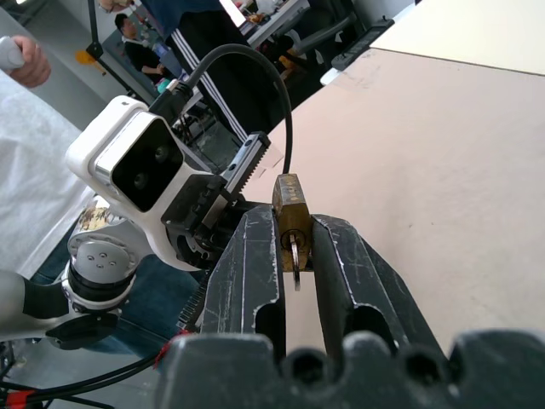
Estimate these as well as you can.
Depth order question: does the key come after the spot at pixel 370,109 going away from the camera? (Y/N)
Don't guess: give "none" if it isn't shown. -> N
Estimate the camera's range to the spot at pixel 131,325. [m] Round it. -> approximately 0.64 metres
